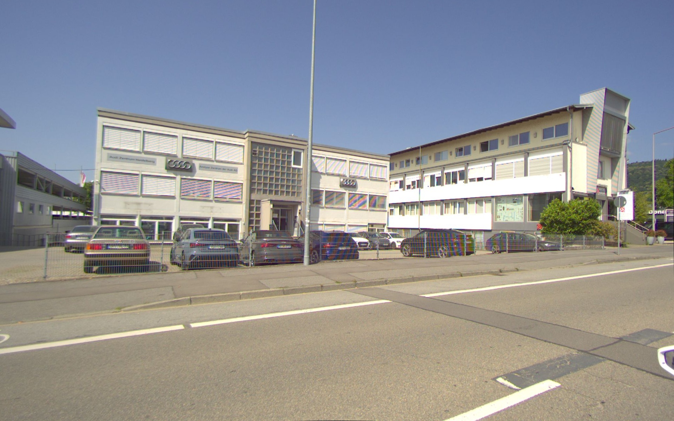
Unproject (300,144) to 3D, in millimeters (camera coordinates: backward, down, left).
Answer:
(-30248, -5755, 3414)

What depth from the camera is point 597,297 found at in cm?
717

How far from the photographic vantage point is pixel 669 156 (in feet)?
145

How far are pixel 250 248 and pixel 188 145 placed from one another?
17.3 meters

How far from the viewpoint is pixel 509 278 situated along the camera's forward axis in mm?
10252

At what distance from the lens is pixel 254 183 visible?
28274 mm

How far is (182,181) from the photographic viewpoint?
30976 mm

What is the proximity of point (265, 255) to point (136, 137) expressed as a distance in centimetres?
1897

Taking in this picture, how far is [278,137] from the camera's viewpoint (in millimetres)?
29297

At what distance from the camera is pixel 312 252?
1193 cm

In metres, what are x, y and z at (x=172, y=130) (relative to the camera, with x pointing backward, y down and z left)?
(-26.00, -5.97, 12.56)

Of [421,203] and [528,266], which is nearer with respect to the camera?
[528,266]

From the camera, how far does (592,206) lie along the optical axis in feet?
87.3

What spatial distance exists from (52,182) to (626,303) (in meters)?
69.4

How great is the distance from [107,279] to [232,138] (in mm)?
21481

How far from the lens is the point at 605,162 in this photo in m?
33.3

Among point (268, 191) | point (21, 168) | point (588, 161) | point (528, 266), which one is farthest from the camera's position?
point (21, 168)

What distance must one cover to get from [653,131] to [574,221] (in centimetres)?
1177

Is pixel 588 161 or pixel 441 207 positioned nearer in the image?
pixel 588 161

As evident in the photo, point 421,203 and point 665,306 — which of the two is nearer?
point 665,306

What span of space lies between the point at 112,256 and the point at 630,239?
36.4 meters

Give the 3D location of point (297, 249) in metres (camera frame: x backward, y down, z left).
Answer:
(-12.19, 1.26, 1.49)

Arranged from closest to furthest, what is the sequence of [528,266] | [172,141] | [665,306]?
[665,306], [528,266], [172,141]
